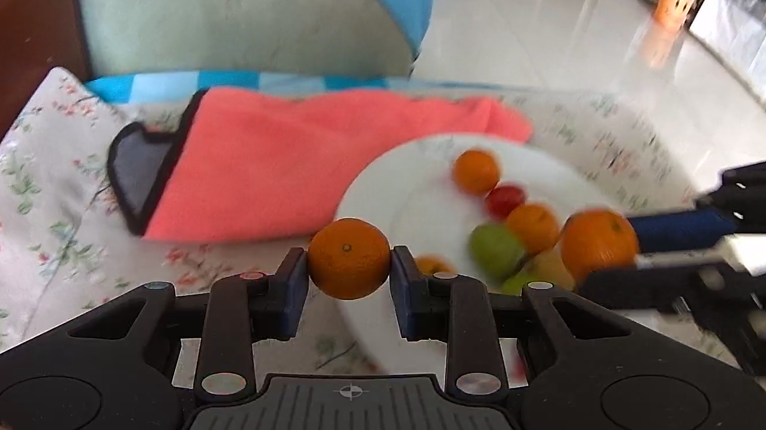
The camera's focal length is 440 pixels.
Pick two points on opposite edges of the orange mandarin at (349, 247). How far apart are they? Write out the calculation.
Physical size: about 2.9 cm
Endpoints: (349, 217), (349, 300)
Apparent size = 300 - 217 = 83 px
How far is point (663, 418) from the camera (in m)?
0.042
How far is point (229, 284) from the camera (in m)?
0.097
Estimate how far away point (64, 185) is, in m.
0.237
